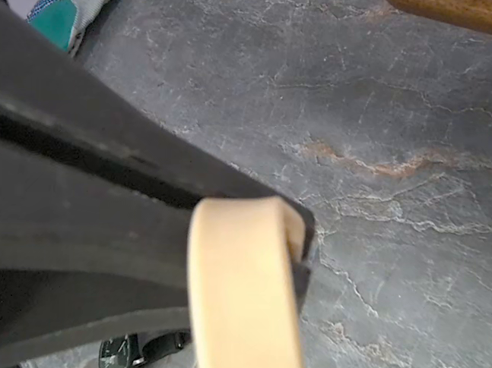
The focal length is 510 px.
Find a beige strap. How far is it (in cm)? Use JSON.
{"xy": [245, 237], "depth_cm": 7.2}
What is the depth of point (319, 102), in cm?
34.5
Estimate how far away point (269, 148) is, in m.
0.351
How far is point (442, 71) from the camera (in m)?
0.310
